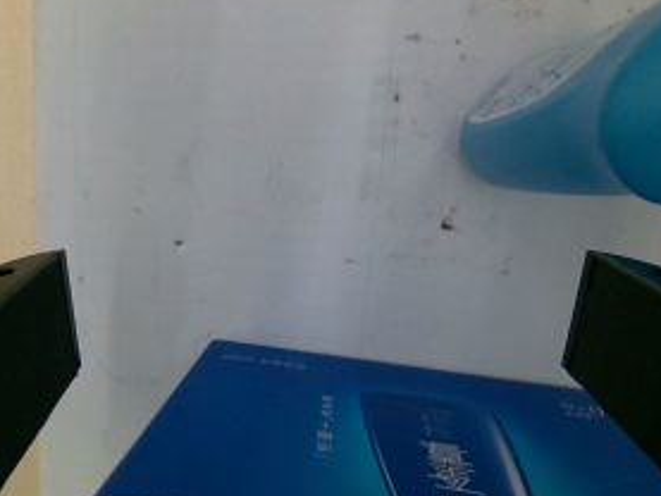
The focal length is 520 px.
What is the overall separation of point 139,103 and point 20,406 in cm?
24.7

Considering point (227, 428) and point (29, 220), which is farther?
point (29, 220)

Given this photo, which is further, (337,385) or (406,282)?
(406,282)

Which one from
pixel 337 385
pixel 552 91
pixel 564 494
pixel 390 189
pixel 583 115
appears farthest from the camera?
pixel 390 189

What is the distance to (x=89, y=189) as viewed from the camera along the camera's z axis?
298 mm

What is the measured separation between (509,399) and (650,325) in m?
0.213

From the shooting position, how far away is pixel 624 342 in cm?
9.2

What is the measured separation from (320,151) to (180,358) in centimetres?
15.3

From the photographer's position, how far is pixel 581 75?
0.164m

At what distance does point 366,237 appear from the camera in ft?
0.987

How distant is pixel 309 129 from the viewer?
0.954ft

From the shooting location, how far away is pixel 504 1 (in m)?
0.279

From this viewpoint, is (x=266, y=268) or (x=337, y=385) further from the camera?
(x=266, y=268)

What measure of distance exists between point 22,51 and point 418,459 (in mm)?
316

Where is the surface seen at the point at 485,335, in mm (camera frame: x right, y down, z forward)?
(89, 51, 310)

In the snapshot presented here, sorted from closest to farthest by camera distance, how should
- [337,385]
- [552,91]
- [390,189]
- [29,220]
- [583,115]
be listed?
[583,115], [552,91], [337,385], [390,189], [29,220]

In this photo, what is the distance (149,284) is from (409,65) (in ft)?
0.641

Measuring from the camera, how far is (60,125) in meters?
0.291

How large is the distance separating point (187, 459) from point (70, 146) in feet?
0.668

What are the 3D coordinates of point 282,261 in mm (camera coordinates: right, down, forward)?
(-29, 8, 303)

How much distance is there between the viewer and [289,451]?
200mm

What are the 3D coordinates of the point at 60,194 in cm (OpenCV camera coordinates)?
(-16.4, -3.3, 29.9)

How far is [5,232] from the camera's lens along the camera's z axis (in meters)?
0.320
